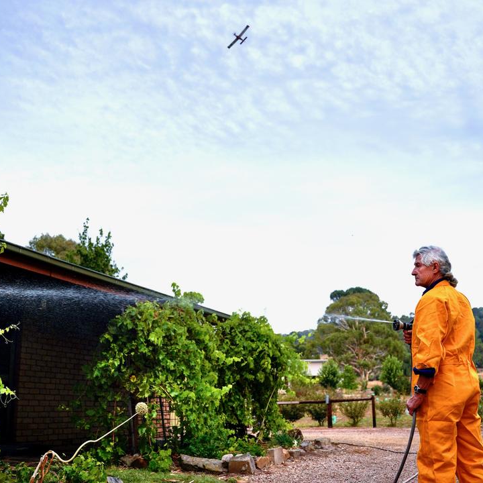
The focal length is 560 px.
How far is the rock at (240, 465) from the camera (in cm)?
702.0
